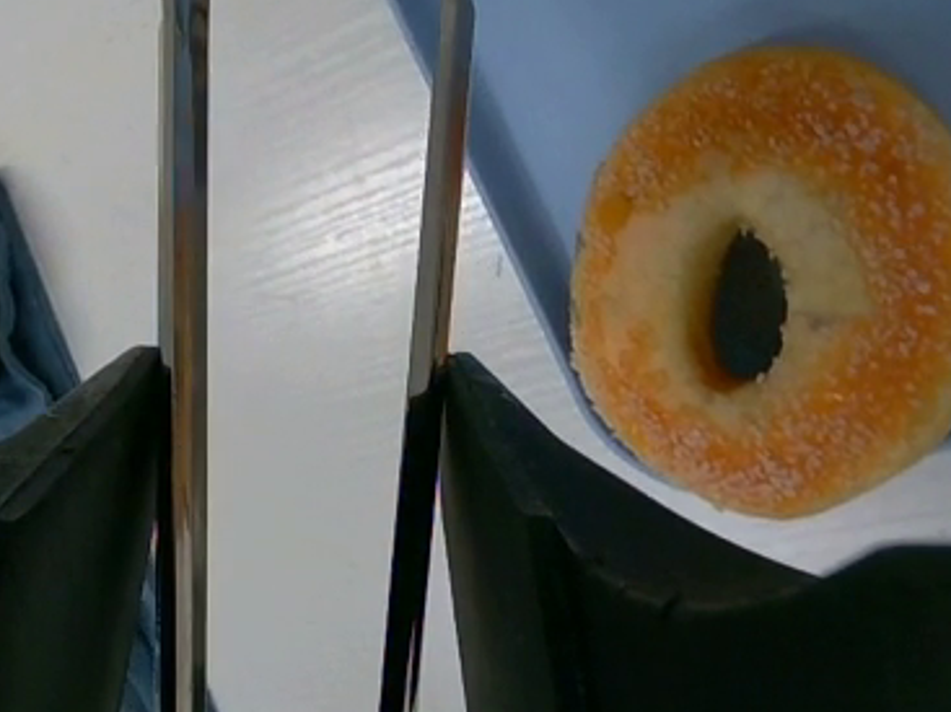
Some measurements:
In a selfie-style mirrored version of this photo, is the donut on the left side? -> Yes.
Hooking the donut and towing it rightward across the picture would take it which way, away from the centre or toward the centre? -> Away from the centre.
